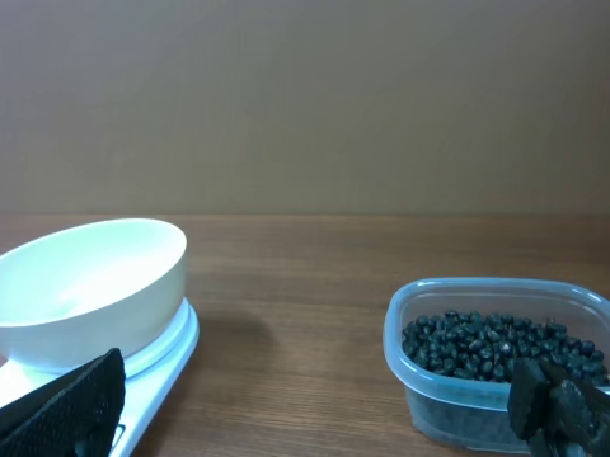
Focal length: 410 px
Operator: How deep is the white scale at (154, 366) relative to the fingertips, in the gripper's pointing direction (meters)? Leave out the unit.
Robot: 0.182
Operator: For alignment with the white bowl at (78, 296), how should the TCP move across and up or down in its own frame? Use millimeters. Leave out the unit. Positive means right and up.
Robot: [-237, -152]
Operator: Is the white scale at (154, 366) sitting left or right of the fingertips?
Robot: left
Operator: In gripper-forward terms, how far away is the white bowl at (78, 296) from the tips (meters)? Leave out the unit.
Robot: 0.257
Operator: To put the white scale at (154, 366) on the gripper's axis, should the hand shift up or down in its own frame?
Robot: down
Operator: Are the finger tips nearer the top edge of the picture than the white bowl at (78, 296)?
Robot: no
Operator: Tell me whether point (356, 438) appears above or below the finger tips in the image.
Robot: below
